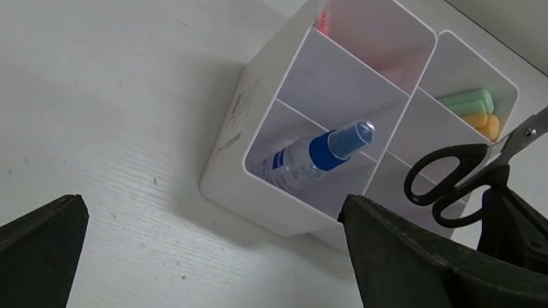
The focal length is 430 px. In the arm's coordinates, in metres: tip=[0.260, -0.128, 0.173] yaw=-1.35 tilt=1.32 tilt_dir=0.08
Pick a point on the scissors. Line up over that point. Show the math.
Scissors: pixel (475, 172)
Going straight down, the gripper lands at: (104, 266)
Error right in the picture ≈ 0.216 m
Error up in the picture ≈ 0.060 m
Picture right, in the arm's axes = (cos(yaw), sin(yaw)) = (cos(-1.35), sin(-1.35)) = (0.219, -0.976)
Picture up, in the arm's axes = (-sin(yaw), cos(yaw)) = (0.976, 0.219)
Move = error right × picture right + error up × picture up = 0.216 × (0.219, -0.976) + 0.060 × (0.976, 0.219) = (0.106, -0.198) m
Goal = tip + move = (0.260, -0.128) + (0.106, -0.198) = (0.366, -0.326) m
Distance to move = √(0.106² + (-0.198)²) = 0.225 m
Lined up to begin with (within 0.02 m)? 0.225 ≥ 0.02, so no
